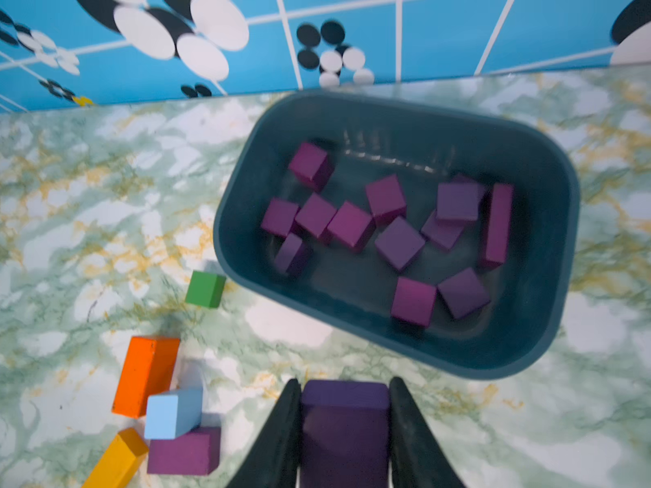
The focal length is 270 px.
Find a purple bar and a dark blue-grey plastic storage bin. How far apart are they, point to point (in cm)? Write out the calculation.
Purple bar: pixel (188, 454), depth: about 22.4 cm
Dark blue-grey plastic storage bin: pixel (381, 138), depth: about 24.4 cm
Gap across the image: about 29.8 cm
Depth gap = 24.4 - 22.4 = 2.0 cm
Total distance = sqrt(gap across the image^2 + depth gap^2) = sqrt(29.8^2 + 2.0^2) = 29.9 cm
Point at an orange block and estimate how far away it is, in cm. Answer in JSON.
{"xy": [148, 368], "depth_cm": 23.8}
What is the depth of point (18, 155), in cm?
38.7
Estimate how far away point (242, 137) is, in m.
0.317
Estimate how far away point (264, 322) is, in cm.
25.4
